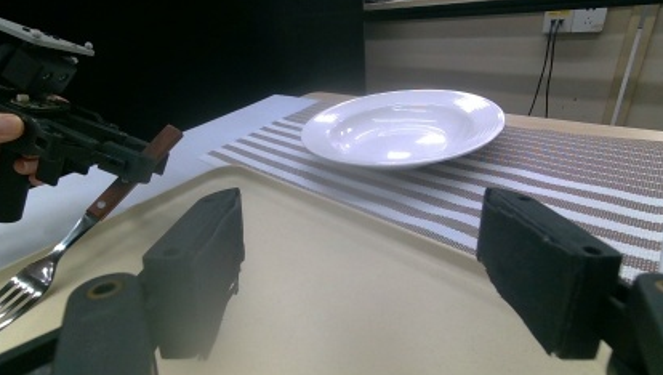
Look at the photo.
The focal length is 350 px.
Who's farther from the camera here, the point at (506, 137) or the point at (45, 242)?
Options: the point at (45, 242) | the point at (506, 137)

the point at (506, 137)

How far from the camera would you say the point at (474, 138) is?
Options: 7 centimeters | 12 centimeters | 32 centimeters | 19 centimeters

32 centimeters

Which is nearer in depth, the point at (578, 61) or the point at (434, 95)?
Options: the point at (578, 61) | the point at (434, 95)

the point at (434, 95)

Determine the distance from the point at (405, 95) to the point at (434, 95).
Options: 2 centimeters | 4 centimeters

4 centimeters

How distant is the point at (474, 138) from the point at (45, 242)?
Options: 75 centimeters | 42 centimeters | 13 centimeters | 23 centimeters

42 centimeters

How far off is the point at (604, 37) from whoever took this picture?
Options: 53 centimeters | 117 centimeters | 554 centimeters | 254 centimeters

117 centimeters

